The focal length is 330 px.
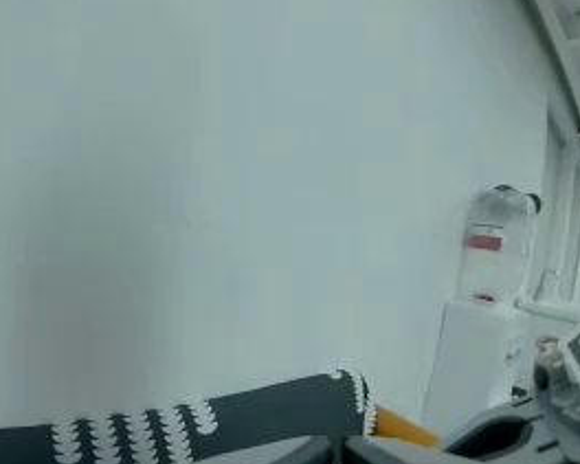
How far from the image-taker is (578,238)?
12.606ft

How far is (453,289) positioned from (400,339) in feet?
1.327

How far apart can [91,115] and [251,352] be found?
582 mm

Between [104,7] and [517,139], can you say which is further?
[517,139]

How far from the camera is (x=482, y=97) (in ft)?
4.458

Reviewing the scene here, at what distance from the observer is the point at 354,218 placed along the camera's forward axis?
0.915m

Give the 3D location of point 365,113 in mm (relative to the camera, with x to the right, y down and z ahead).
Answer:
(209, -341, 910)

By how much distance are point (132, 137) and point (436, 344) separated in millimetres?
1313

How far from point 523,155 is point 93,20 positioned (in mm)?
2214

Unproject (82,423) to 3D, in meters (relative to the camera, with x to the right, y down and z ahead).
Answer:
(-0.387, 0.334, 0.503)

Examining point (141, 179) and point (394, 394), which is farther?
point (394, 394)

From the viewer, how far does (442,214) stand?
3.941ft

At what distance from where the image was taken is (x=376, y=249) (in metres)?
0.979

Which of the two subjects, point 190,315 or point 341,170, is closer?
point 190,315

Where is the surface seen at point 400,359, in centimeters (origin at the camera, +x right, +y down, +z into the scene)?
(40.6, 47.0, 112.2)

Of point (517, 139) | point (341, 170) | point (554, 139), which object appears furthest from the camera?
point (554, 139)

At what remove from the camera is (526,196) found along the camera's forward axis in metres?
1.184

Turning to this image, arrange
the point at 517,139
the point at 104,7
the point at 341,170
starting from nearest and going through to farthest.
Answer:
the point at 104,7 → the point at 341,170 → the point at 517,139

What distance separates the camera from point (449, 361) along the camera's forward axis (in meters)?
1.222

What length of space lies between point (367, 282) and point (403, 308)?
233 mm

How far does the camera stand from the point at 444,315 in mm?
1277

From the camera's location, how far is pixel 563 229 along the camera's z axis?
3.027 m

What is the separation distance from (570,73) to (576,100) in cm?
53.3
